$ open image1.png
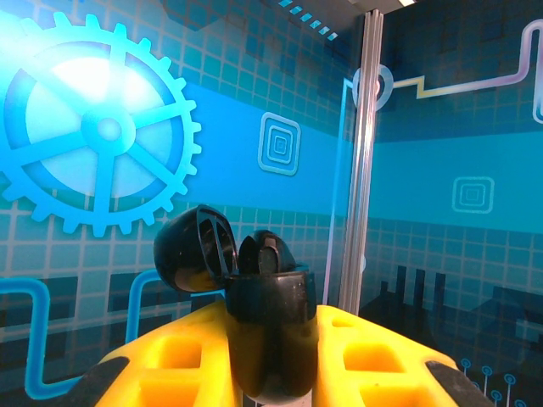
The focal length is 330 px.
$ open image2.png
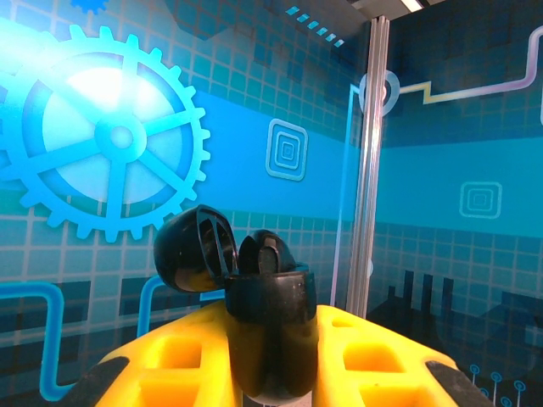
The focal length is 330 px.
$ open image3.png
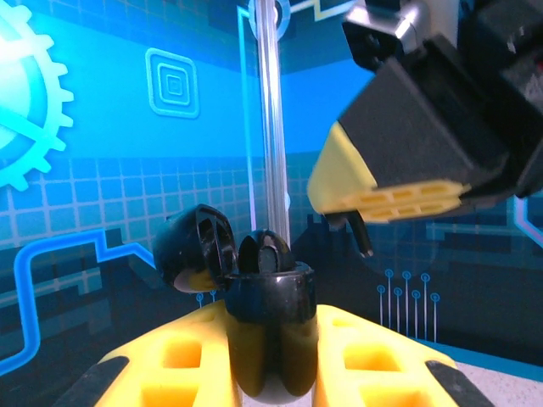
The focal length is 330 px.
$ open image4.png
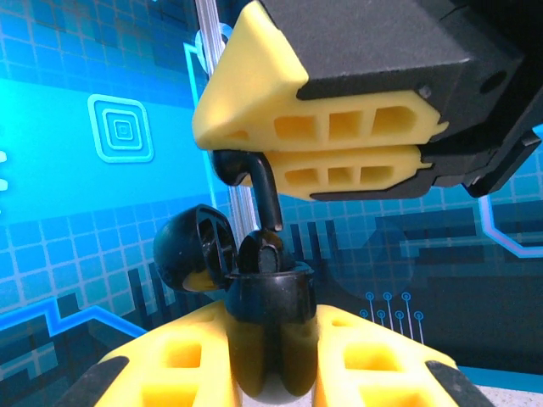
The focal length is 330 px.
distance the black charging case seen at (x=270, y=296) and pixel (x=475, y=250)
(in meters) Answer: about 0.646 m
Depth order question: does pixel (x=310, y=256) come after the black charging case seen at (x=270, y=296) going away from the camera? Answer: yes
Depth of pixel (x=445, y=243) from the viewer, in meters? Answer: about 0.613 m
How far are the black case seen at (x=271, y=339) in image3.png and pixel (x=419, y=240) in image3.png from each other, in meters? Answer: about 0.685 m
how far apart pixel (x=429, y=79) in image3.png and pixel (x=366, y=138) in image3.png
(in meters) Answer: about 0.037 m
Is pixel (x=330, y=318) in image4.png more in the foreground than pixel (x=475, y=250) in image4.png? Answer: yes
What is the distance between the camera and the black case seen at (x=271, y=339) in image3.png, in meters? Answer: about 0.061 m
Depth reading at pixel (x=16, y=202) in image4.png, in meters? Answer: about 0.423 m
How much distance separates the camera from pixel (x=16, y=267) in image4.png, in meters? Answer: about 0.414 m
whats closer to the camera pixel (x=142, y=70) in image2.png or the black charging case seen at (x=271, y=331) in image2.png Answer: the black charging case seen at (x=271, y=331) in image2.png
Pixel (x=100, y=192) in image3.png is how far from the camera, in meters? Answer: about 0.498 m
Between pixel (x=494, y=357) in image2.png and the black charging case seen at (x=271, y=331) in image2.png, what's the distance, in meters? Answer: about 0.771 m
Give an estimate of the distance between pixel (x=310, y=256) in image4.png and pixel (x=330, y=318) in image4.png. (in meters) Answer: about 0.687 m
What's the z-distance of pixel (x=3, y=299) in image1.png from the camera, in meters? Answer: about 0.375 m
